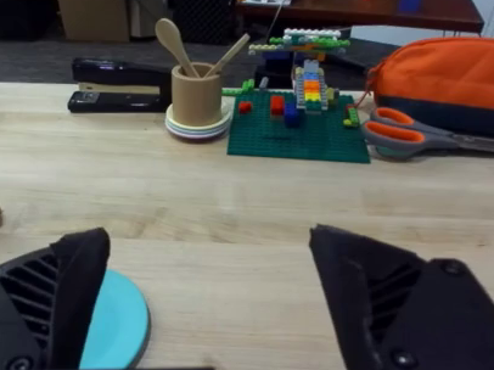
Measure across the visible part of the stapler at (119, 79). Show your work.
True size ~ 6.2 cm
Opposite edges: (119, 61), (119, 111)
Size in pixels = 111 - 61 = 50 px
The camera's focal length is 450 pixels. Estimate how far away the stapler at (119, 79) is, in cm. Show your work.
Depth = focal length * true size / size in pixels = 450 * 6.2 / 50 = 55.8 cm
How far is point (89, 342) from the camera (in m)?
0.317
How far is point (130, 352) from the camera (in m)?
0.307
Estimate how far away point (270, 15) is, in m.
1.277
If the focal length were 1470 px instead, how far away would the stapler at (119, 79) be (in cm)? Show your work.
Depth = focal length * true size / size in pixels = 1470 * 6.2 / 50 = 182.3 cm
